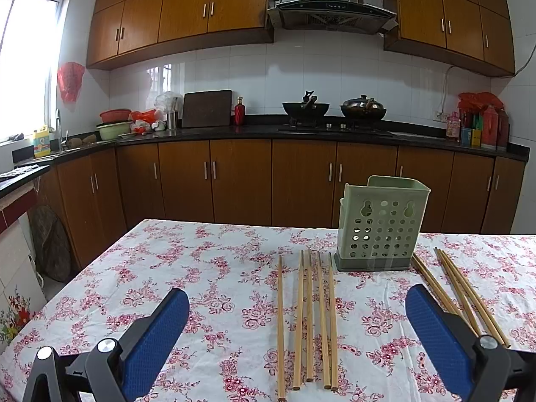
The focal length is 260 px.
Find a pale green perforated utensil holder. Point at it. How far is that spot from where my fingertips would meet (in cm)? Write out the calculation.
Where the fingertips would meet: pixel (297, 281), depth ≈ 13.1 cm
Pale green perforated utensil holder: pixel (382, 212), depth ≈ 37.0 cm
Ahead = object depth − fingertip depth = 37.0 − 13.1 = 23.9 cm
Right of the fingertips ≈ 12.4 cm
Down from the fingertips ≈ -3.6 cm
Distance = √(ahead² + right² + down²) = √(23.9² + 12.4² + (-3.6)²) = 27.2 cm
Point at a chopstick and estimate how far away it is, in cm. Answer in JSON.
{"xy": [299, 300], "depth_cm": 33.2}
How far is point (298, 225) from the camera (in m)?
1.662
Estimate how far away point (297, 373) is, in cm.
22.3
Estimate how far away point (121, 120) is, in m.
1.727
